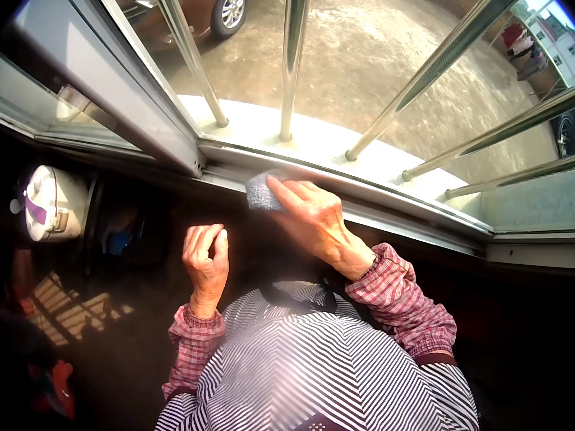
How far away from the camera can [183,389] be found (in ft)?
0.736

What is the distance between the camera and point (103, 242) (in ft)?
2.439

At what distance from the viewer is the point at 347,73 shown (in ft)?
5.017

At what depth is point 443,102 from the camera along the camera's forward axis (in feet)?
5.053

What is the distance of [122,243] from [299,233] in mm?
1057

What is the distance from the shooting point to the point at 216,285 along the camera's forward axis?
1.037 ft

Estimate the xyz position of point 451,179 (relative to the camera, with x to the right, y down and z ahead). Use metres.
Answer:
(0.432, -0.097, 0.462)

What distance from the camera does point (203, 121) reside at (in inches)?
17.24

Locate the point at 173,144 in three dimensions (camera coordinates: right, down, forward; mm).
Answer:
(-146, -91, 246)

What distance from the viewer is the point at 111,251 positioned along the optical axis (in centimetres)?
88.7

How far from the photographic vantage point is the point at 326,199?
0.285 m

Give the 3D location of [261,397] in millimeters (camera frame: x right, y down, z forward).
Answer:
(-27, 181, 164)

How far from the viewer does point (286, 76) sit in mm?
1471
